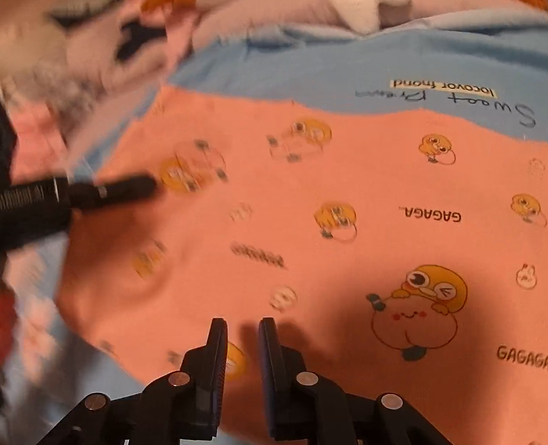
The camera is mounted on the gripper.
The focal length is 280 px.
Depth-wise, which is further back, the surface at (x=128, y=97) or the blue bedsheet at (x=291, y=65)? the surface at (x=128, y=97)
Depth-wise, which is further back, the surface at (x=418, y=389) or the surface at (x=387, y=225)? the surface at (x=387, y=225)
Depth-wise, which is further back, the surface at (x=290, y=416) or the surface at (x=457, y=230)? the surface at (x=457, y=230)
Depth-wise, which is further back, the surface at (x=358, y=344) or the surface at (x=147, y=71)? the surface at (x=147, y=71)
